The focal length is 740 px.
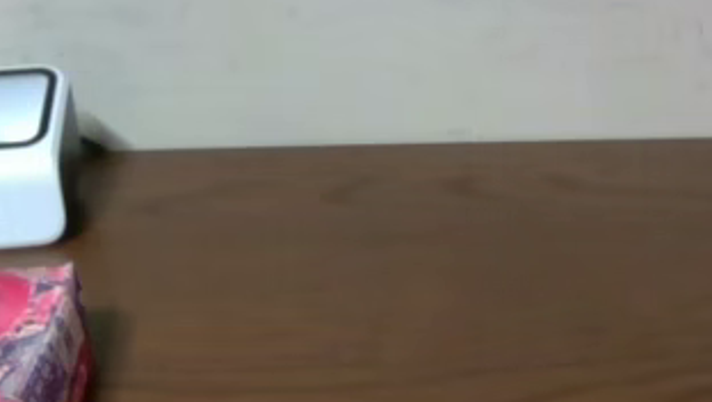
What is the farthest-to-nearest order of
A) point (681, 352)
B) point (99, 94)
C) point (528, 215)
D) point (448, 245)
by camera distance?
point (99, 94) > point (528, 215) > point (448, 245) > point (681, 352)

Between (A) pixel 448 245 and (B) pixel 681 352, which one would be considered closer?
(B) pixel 681 352

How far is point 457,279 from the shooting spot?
443 millimetres

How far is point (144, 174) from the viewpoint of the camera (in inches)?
22.71

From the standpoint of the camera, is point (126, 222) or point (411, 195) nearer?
point (126, 222)

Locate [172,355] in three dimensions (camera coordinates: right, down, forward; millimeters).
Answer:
(-96, 81, 377)

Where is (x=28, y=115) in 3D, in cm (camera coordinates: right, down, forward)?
(-21.8, -5.7, 48.6)

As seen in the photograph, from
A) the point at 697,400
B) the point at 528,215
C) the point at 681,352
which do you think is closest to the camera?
the point at 697,400

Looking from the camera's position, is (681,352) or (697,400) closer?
(697,400)

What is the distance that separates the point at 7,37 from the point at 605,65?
0.476 meters

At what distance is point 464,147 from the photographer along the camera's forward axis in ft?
2.042

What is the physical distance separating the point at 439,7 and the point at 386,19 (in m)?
0.041

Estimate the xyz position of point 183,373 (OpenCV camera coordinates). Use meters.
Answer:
(-0.087, 0.087, 0.365)

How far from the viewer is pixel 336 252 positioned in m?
0.471

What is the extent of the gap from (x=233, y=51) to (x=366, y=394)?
33.6cm

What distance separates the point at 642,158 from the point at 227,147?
0.336 metres

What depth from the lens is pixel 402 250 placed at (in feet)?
1.553

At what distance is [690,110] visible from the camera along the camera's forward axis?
2.099ft

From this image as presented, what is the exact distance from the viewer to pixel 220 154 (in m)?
0.613

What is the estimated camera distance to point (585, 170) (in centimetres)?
57.9

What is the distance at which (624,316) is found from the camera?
40.9cm

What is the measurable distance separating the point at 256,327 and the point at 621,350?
0.627ft

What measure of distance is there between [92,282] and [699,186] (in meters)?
0.429
